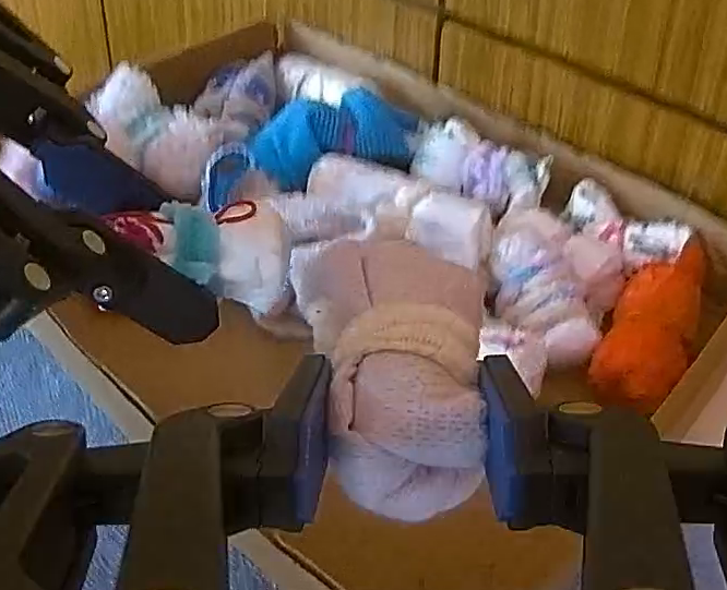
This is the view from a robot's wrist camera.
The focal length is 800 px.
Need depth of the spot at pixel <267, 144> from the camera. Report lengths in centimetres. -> Approx. 35.7 centimetres.
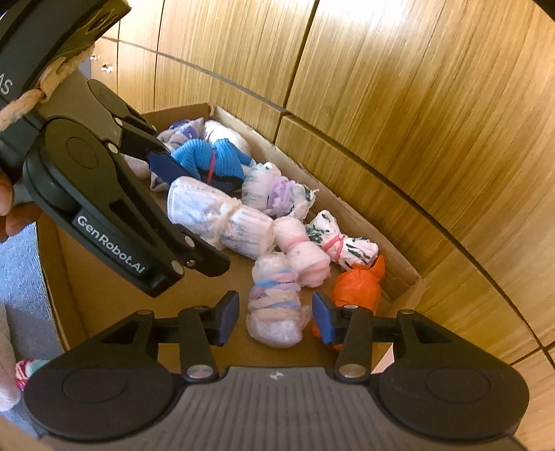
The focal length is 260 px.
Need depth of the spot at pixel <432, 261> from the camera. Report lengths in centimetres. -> Approx. 17.9 centimetres.
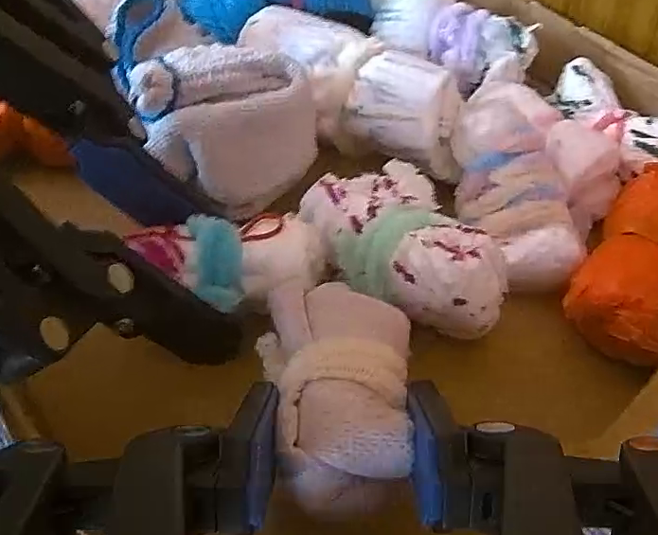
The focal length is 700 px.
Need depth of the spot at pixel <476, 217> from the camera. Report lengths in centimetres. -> Approx. 20.2 centimetres.
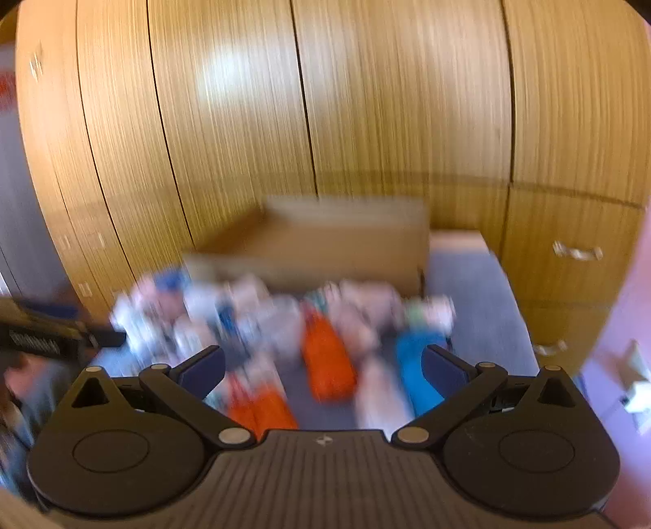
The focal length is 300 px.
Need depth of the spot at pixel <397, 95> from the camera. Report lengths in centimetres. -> Approx. 38.9 centimetres.
